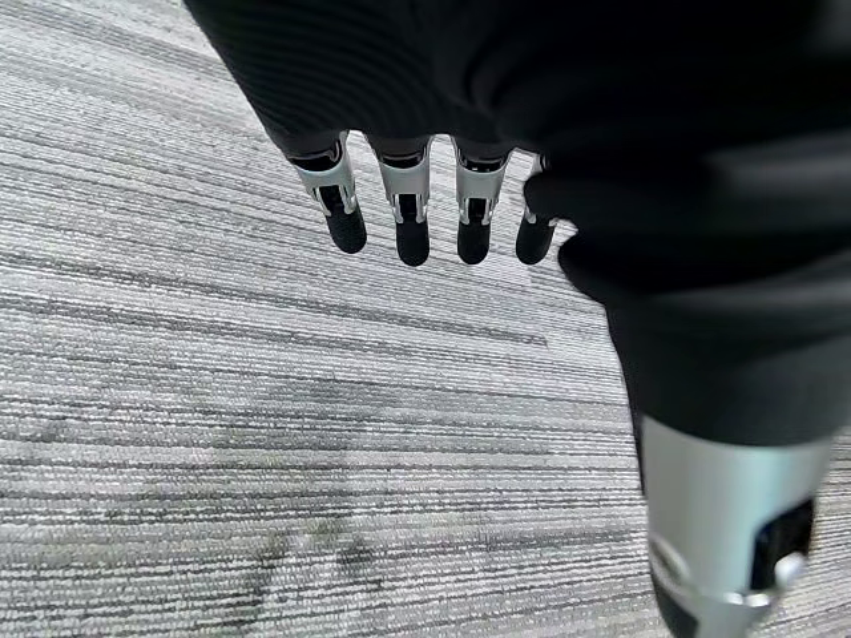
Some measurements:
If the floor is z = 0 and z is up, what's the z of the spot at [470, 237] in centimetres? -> 18.6
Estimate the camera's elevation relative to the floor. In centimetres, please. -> 29.2
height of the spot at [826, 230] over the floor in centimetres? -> 28.2
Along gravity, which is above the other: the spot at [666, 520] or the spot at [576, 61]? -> spot at [576, 61]
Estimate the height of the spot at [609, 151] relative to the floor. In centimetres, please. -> 27.4
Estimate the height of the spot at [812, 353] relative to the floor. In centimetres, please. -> 27.2
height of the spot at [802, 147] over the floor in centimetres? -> 28.6
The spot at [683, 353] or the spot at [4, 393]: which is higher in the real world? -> spot at [683, 353]
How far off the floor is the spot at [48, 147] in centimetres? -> 0.0
